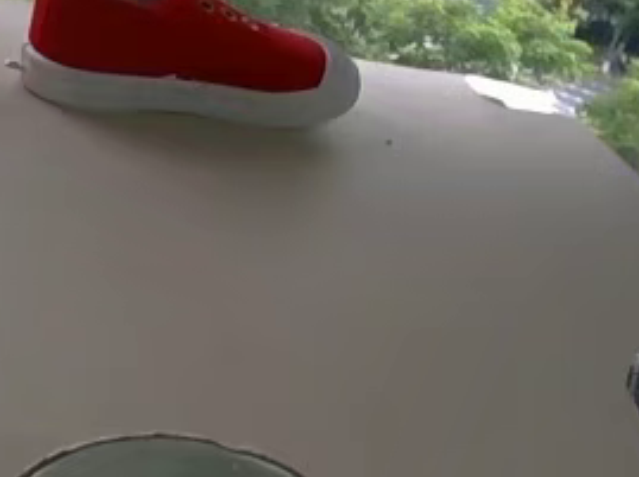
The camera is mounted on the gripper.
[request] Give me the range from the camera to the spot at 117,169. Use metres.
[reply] 0.375
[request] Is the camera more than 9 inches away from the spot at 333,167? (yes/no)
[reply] yes
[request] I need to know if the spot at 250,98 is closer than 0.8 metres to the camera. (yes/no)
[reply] yes
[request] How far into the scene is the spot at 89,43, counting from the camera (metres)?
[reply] 0.443
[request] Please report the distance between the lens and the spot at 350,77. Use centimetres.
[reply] 49.3
